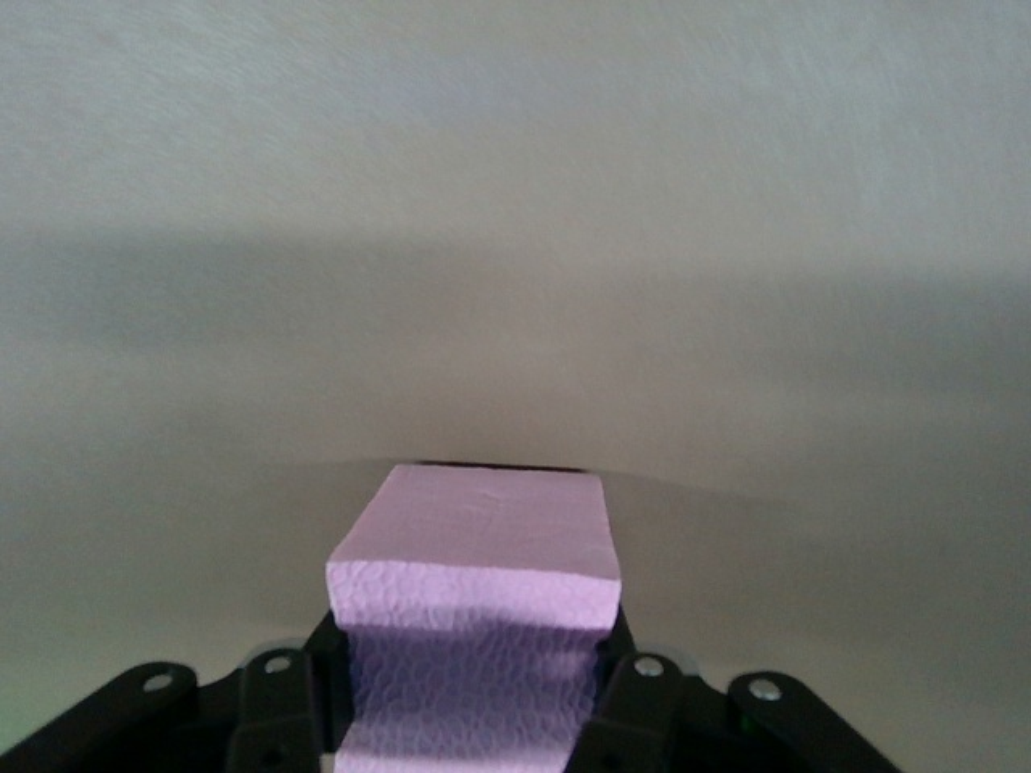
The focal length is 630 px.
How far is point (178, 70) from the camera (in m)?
0.158
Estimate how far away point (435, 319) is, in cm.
17.4
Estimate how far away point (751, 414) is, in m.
0.176
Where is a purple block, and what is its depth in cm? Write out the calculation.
Pixel: (474, 575)
Edge pixels: (335, 619), (614, 619)
Span in the image = 614 − 335 = 279 px
True span ≈ 5.7 cm
Depth = focal length × true span / span in the image = 630 × 5.7 / 279 = 12.9 cm
